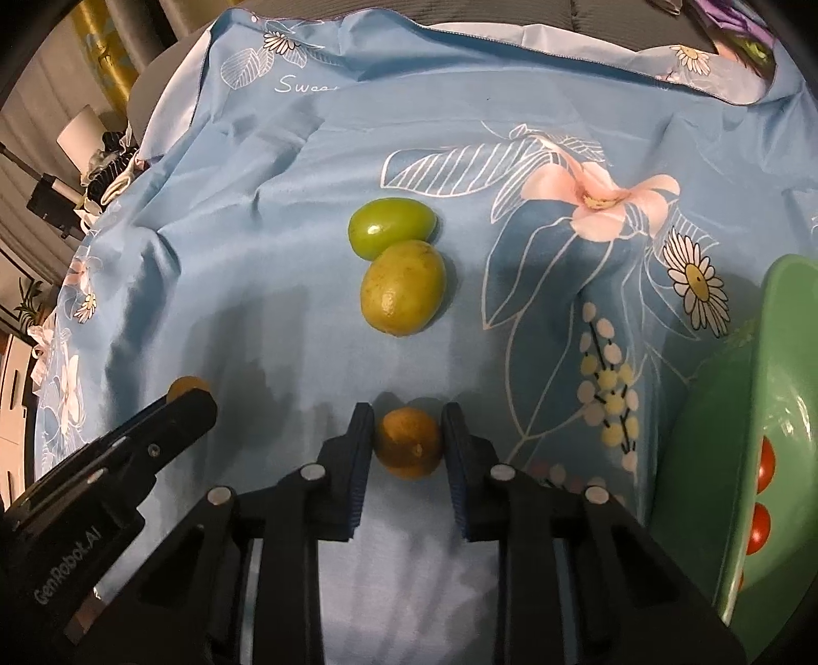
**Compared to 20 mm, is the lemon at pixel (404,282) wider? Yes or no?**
yes

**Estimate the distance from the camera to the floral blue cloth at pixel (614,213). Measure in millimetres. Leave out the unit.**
109

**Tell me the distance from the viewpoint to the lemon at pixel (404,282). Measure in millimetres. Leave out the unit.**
123

